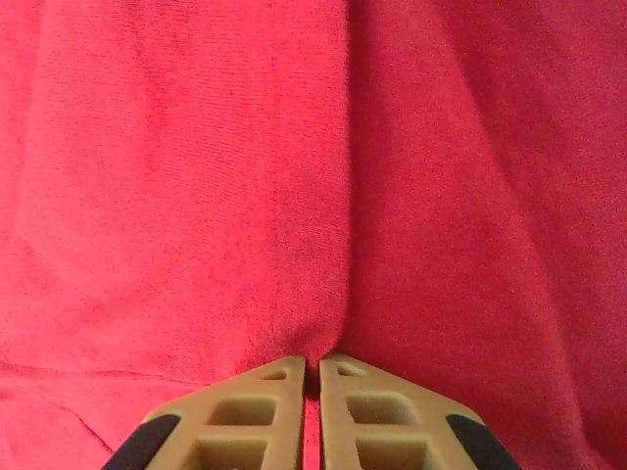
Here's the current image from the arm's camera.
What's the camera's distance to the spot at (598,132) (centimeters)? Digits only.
6.2

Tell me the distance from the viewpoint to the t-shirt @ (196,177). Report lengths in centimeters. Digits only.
8.6

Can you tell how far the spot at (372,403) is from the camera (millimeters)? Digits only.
72

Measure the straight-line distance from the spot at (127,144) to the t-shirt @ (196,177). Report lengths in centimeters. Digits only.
1.8

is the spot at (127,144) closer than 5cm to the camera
Nope

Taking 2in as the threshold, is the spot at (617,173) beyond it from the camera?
Yep

